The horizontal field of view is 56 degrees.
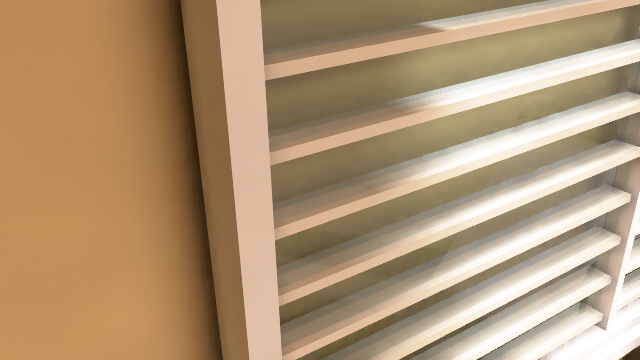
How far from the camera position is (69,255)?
0.68m

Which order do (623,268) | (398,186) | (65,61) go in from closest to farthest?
(65,61) < (398,186) < (623,268)

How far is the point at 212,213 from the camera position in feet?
2.35

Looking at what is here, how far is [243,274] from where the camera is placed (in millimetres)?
688

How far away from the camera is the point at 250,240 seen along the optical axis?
675 mm

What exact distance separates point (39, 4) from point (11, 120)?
0.379ft

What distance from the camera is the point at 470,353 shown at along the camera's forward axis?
1.09 metres

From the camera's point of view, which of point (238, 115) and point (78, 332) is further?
point (78, 332)

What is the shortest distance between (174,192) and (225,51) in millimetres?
216

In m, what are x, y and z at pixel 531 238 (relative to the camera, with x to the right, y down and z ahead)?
(0.370, 0.102, 1.059)

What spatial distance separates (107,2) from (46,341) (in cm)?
39.0

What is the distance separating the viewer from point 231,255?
27.48 inches

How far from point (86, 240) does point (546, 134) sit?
701 mm

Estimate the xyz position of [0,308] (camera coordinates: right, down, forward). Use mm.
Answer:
(-345, 139, 653)

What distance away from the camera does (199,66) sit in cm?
62.8

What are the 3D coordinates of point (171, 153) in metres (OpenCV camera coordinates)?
(-0.172, -0.031, 0.699)

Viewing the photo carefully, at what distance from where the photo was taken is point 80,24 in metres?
0.59

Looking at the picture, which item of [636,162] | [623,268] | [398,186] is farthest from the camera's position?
[623,268]

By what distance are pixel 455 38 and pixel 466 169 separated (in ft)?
0.66

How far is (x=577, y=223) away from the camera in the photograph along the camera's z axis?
1.12 m

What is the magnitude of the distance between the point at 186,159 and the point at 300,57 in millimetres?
183

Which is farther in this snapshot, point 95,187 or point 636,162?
point 636,162

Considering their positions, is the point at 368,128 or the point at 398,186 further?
the point at 398,186
